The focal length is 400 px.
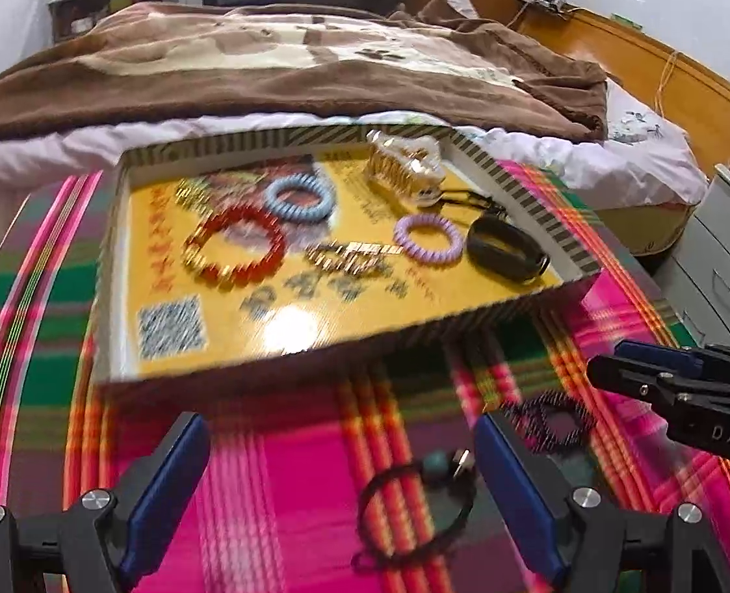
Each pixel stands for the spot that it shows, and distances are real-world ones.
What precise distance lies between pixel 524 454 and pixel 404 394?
117mm

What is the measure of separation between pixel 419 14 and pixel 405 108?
1.531m

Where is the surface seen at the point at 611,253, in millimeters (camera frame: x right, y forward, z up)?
(252, 351, 45)

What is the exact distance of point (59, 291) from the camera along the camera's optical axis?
0.685ft

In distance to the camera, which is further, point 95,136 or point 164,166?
point 95,136

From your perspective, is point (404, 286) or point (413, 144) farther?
point (413, 144)

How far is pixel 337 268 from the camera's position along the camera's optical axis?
0.256 meters

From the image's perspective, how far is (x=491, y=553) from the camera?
151 mm

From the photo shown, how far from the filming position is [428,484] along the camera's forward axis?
173mm

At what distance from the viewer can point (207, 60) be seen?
0.702 m

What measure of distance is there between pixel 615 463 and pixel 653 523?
6.43 inches

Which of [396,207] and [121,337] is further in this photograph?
[396,207]

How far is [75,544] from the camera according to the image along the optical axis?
5.2 cm

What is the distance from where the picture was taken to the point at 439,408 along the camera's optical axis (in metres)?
0.204

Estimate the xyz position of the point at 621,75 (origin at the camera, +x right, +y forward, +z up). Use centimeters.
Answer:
(108.4, 123.1, 92.6)

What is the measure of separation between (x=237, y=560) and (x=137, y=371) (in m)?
0.110

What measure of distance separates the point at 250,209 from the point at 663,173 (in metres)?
1.034

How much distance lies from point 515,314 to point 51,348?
286 millimetres

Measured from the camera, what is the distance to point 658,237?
0.851 m

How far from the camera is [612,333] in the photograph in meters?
0.270

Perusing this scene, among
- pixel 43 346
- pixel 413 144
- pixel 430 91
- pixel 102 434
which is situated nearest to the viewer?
pixel 102 434

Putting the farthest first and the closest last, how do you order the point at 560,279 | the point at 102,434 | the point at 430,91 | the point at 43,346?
1. the point at 430,91
2. the point at 560,279
3. the point at 43,346
4. the point at 102,434

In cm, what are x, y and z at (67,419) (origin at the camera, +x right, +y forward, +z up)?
(-15.1, 15.6, -6.3)
